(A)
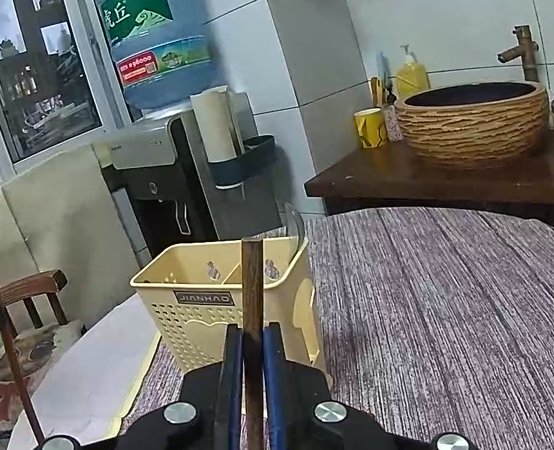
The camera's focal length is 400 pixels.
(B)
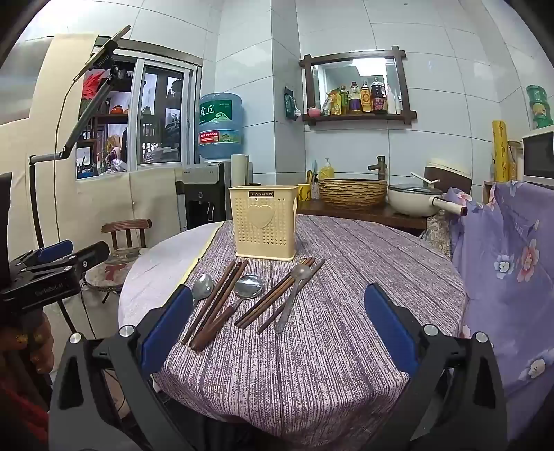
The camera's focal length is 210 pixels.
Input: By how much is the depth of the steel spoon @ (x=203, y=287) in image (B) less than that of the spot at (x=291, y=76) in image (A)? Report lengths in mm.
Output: 615 millimetres.
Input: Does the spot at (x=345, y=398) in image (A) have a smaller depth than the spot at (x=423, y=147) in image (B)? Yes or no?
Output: Yes.
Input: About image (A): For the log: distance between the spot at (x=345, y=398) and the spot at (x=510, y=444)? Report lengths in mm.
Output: 159 millimetres.
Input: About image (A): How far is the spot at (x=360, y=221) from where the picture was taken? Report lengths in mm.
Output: 679 millimetres.
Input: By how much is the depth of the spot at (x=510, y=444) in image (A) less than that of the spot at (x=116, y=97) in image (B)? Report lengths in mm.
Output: 605 millimetres.
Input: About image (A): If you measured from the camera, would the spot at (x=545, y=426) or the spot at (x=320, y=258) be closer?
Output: The spot at (x=545, y=426).
